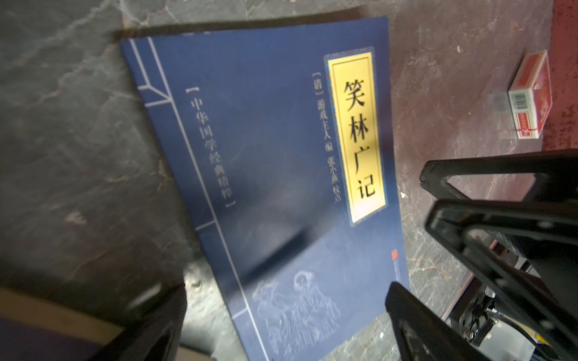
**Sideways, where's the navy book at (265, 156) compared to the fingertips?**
0.009 meters left

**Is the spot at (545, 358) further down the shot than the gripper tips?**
yes

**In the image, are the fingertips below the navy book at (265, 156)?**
yes

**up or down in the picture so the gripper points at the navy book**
up

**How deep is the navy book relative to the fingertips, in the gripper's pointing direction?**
0.032 meters

